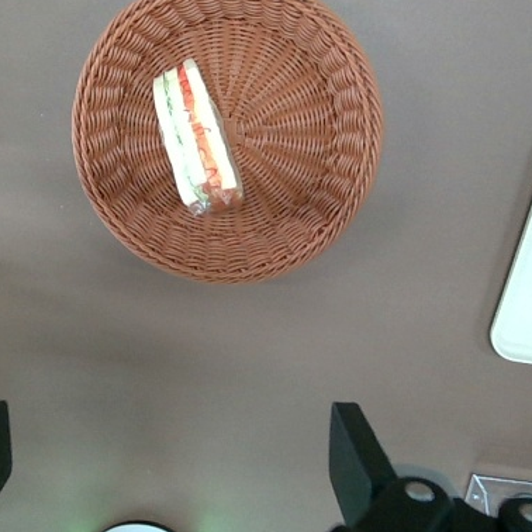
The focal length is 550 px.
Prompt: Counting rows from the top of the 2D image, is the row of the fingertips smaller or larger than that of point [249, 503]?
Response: Smaller.

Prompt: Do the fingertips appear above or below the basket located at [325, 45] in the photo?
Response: Below.

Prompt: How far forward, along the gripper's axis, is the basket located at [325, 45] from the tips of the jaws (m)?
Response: Around 0.370 metres.

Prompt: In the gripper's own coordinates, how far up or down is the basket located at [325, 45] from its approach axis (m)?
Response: 0.168 metres up.

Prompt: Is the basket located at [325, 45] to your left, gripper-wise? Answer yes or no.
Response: No.

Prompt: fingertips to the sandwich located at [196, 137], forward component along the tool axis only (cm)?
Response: Around 33.1 centimetres.

